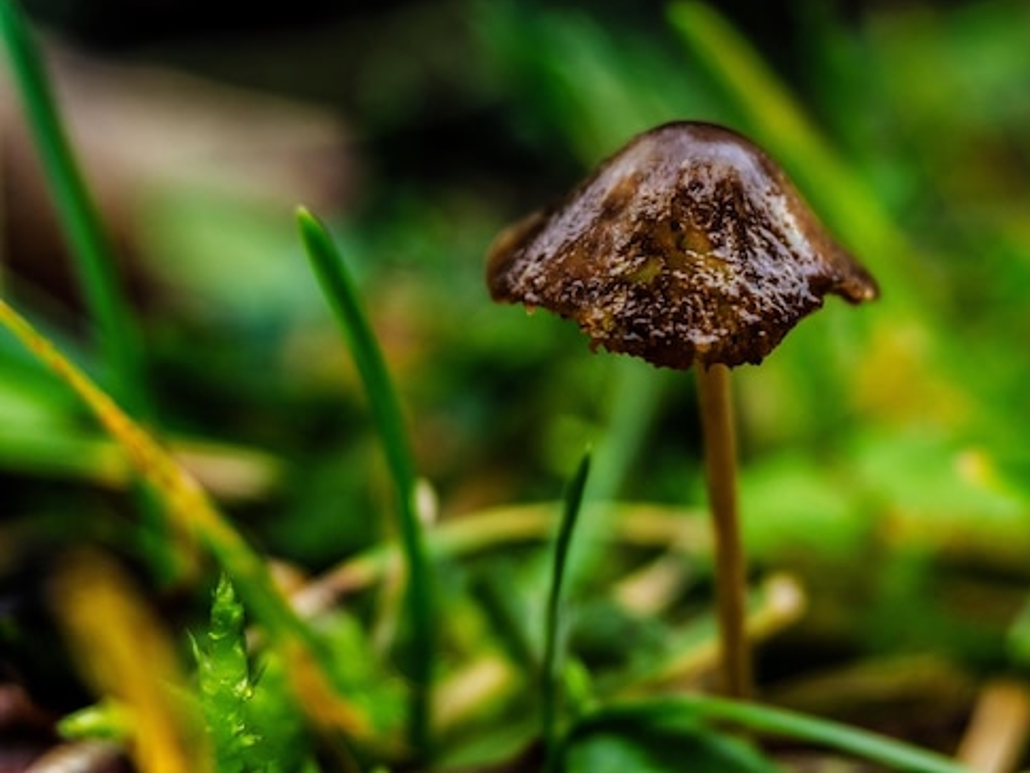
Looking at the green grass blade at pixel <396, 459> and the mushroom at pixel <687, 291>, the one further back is the green grass blade.
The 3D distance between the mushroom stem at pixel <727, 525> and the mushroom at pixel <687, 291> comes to 2.4 centimetres.
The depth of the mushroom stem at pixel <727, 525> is 14.0 centimetres.
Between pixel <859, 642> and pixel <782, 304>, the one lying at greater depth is pixel <859, 642>.
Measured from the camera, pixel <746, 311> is 12.3 centimetres away.
